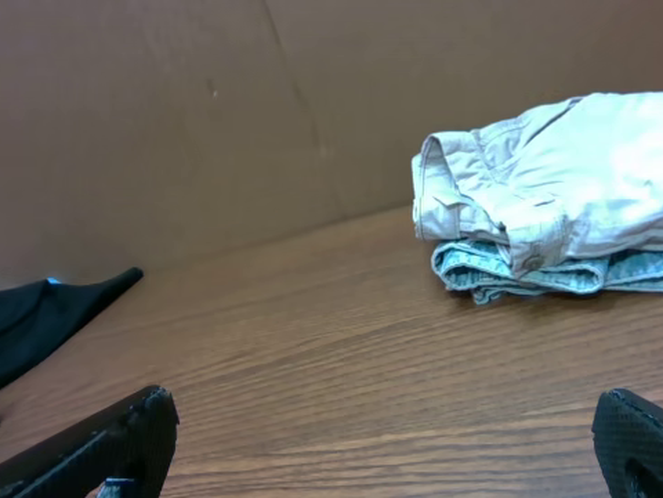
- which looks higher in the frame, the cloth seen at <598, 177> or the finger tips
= the cloth seen at <598, 177>
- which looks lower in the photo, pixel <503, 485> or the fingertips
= pixel <503, 485>
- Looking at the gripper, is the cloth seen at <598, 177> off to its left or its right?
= right
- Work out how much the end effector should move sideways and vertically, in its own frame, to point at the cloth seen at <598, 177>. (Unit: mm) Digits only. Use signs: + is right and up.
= 179, -32
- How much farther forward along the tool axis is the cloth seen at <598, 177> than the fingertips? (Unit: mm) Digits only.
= 296
